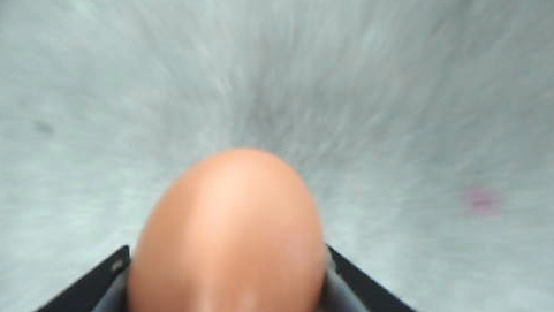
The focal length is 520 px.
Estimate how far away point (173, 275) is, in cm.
9.9
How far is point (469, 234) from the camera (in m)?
0.19
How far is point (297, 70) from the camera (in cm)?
18.9
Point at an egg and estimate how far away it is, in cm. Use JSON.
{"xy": [227, 272], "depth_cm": 9.6}
